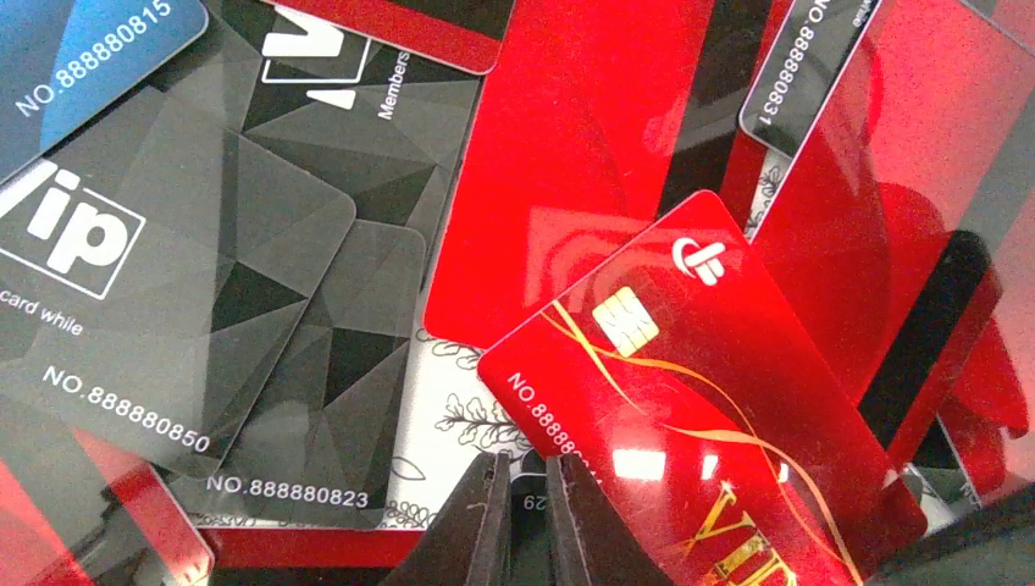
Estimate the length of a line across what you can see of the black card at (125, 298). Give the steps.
True span: about 5.3 cm
Opposite edges: (61, 416), (219, 128)
Span in the image = sqrt((219 - 61)^2 + (416 - 128)^2) = 328 px
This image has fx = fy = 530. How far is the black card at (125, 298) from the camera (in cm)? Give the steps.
Distance from the camera = focal length * true span / span in the image = 530 * 5.3 / 328 = 8.6 cm
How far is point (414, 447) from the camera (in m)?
0.095
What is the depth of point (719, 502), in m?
0.102
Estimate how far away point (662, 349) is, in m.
0.098
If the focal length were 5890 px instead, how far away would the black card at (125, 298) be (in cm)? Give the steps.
Distance from the camera = focal length * true span / span in the image = 5890 * 5.3 / 328 = 95.2 cm
